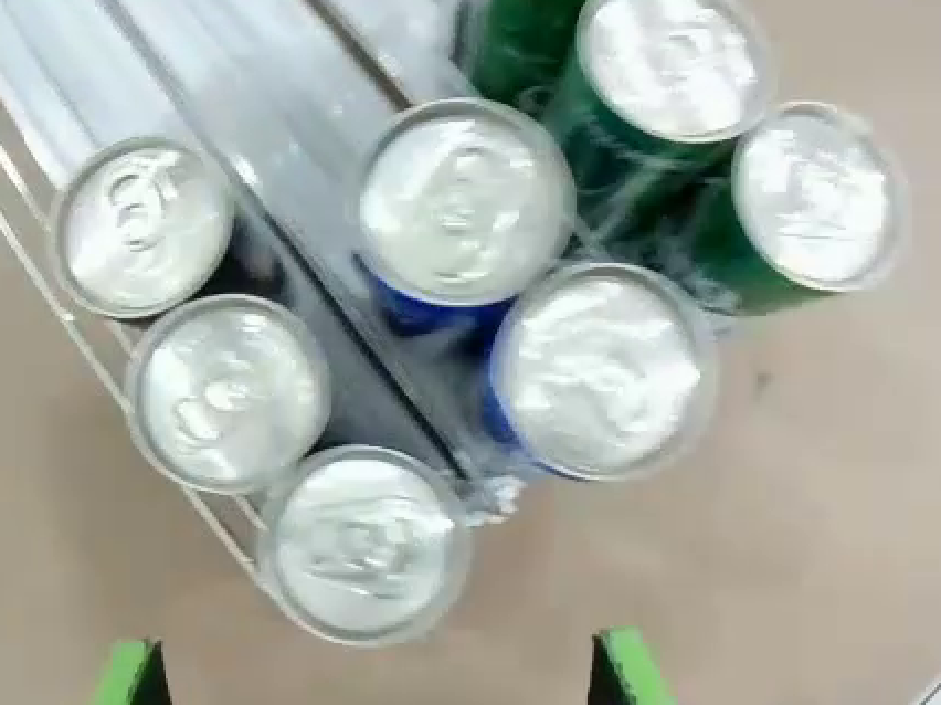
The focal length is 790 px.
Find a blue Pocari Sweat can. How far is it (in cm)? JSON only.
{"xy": [601, 374], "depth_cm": 18.1}
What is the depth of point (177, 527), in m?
0.328
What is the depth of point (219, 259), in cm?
20.9
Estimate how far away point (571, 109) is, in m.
0.208
